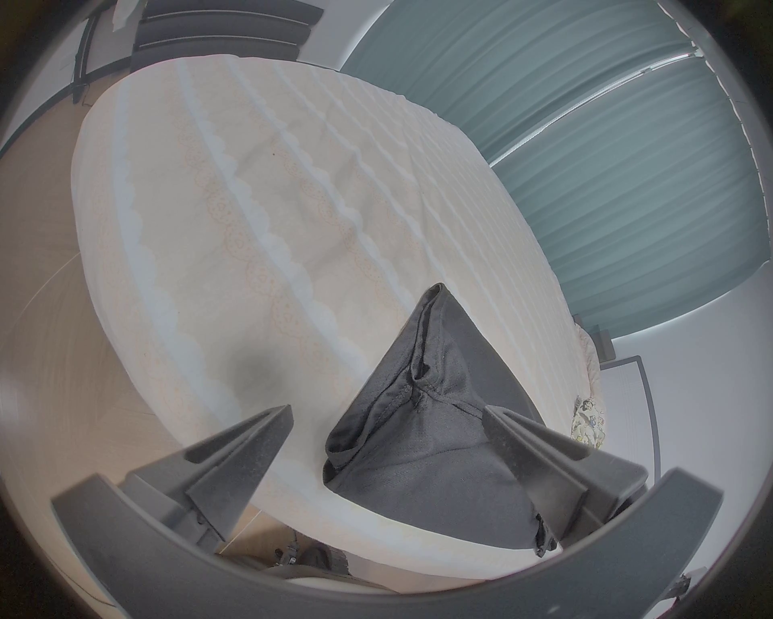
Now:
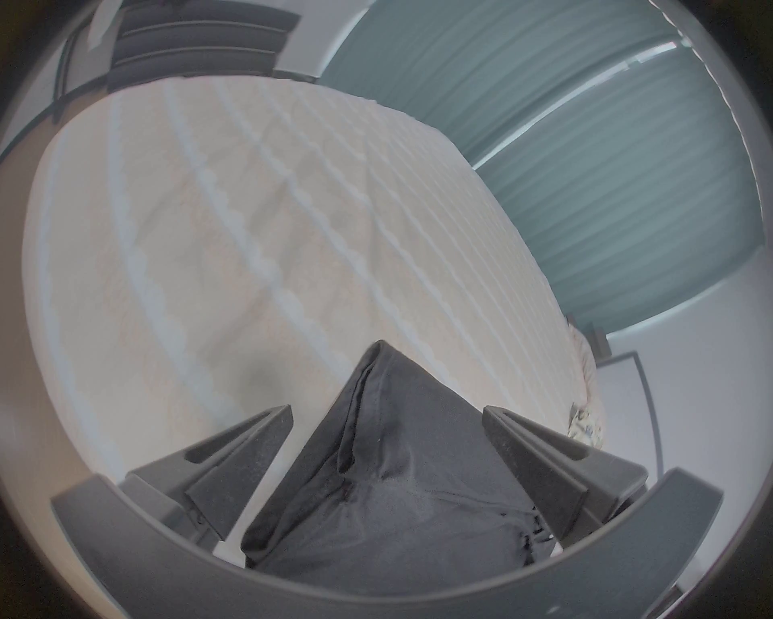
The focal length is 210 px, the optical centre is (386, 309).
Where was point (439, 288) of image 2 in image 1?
[471, 259]
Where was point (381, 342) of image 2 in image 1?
[439, 284]
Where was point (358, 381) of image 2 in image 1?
[422, 312]
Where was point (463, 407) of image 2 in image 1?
[496, 359]
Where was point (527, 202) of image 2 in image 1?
[539, 202]
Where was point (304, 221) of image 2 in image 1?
[372, 186]
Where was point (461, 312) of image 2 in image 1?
[488, 283]
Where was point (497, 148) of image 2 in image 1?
[512, 148]
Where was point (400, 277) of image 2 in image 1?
[443, 244]
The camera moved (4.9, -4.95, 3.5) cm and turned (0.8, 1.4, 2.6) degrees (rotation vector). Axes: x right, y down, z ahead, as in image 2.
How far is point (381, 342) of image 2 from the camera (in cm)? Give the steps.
Same point in image 1: (439, 284)
Lens distortion: small
Without the rotation = (439, 284) rotated by (-0.8, -1.4, -2.6) degrees = (432, 285)
Parallax in y = 285 − 342 = -57 px
Pixels from centre = 285 − 309 = -24 px
Depth = (focal length × move down − pixels from centre × move ahead) ÷ parallax = (210 × (-4.95) − (-24) × 3.5) ÷ (-57) = (-1039.5 − (-84)) ÷ (-57) = -955.5 ÷ (-57) = 16.8 cm
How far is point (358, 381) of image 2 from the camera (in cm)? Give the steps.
Same point in image 1: (422, 312)
Lens distortion: small
Without the rotation = (422, 312) rotated by (-0.8, -1.4, -2.6) degrees = (417, 313)
Parallax in y = 313 − 381 = -68 px
Pixels from centre = 313 − 309 = 4 px
Depth = (focal length × move down − pixels from centre × move ahead) ÷ parallax = (210 × (-4.95) − 4 × 3.5) ÷ (-68) = (-1039.5 − 14) ÷ (-68) = -1053.5 ÷ (-68) = 15.5 cm
